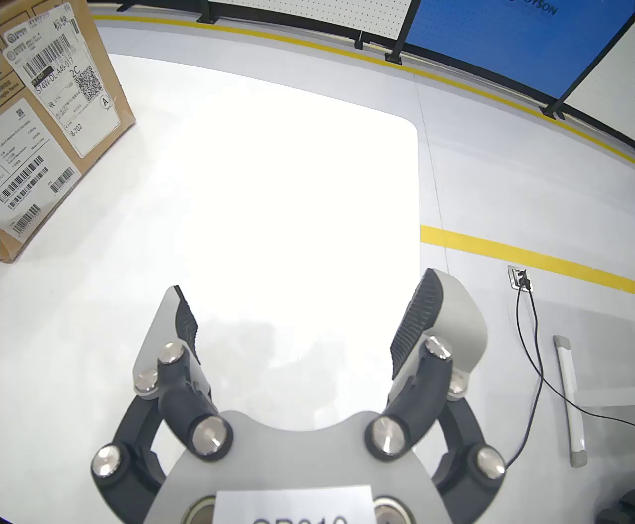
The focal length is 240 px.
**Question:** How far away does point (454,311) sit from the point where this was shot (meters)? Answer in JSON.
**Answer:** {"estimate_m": 0.080}

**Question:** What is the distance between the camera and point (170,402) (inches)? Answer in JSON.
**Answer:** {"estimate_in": 2.6}

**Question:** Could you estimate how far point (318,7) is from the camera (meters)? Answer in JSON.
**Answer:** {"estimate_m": 1.633}

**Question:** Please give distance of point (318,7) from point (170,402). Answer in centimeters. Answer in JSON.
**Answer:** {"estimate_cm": 248.3}

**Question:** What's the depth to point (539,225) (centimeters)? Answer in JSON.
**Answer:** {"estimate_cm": 121.3}

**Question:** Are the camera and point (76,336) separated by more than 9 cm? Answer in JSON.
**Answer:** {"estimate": true}

